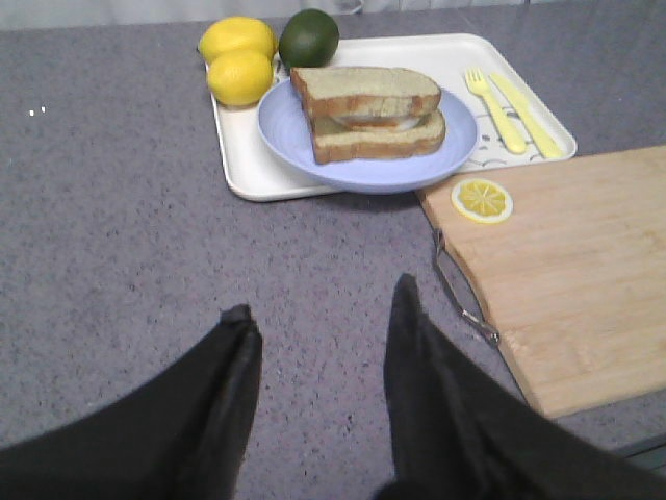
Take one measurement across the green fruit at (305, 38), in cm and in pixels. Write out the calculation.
Actual span ≈ 6.8 cm
Endpoints: (280, 38), (338, 38)
Span in pixels = 338 - 280 = 58 px
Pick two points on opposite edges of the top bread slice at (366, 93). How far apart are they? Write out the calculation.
Actual span ≈ 13.5 cm
Endpoints: (299, 93), (440, 93)
Span in pixels = 440 - 299 = 141 px
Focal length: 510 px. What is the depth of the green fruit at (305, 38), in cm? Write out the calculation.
Distance = focal length × actual span / span in pixels = 510 × 6.8 / 58 = 59.8 cm
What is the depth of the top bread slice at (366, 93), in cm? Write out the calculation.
Distance = focal length × actual span / span in pixels = 510 × 13.5 / 141 = 48.8 cm
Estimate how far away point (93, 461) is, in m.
0.060
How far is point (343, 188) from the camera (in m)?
0.456
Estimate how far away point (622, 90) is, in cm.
66.0
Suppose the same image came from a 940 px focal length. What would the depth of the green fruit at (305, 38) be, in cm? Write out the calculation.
Distance = focal length × actual span / span in pixels = 940 × 6.8 / 58 = 110.2 cm
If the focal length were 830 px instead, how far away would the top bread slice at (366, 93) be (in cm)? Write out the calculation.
Distance = focal length × actual span / span in pixels = 830 × 13.5 / 141 = 79.5 cm
